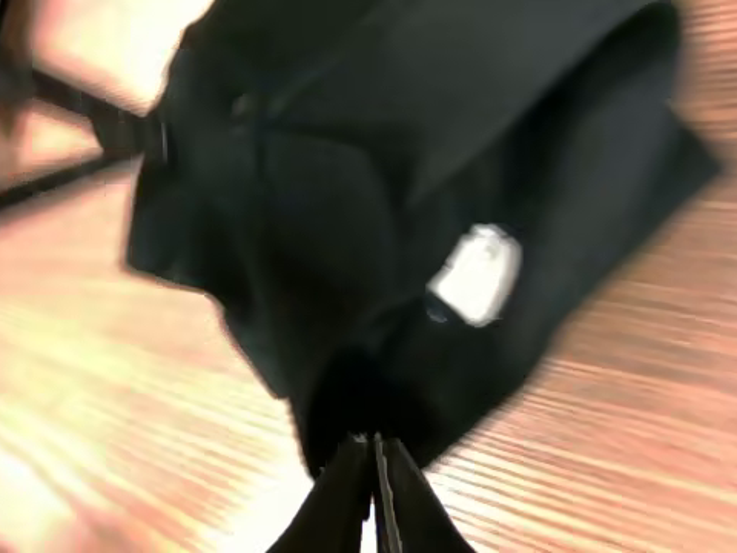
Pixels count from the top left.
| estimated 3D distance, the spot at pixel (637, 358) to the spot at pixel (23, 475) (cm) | 46 |
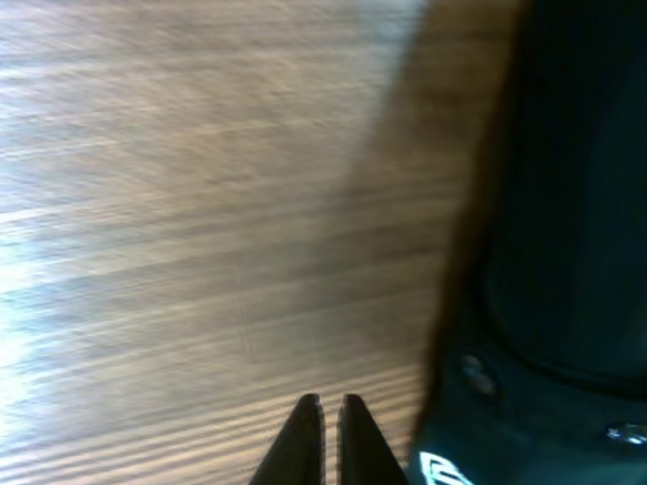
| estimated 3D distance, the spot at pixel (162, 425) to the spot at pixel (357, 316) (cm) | 7 |
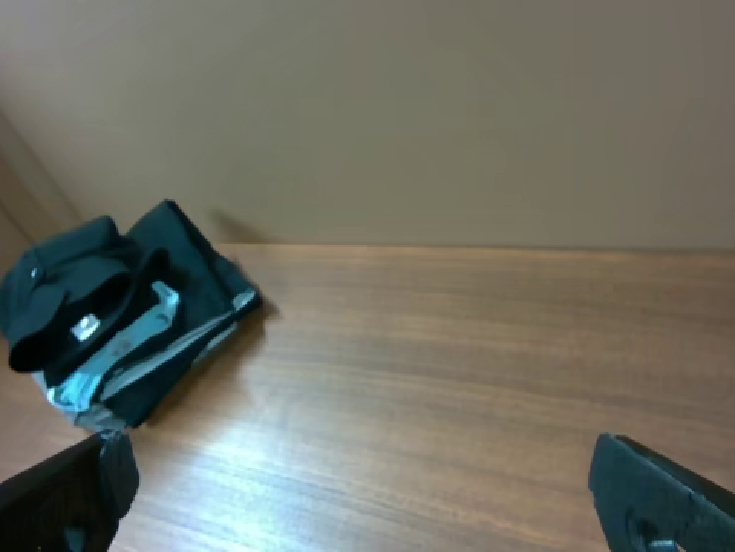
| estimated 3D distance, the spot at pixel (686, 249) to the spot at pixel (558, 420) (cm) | 29 |
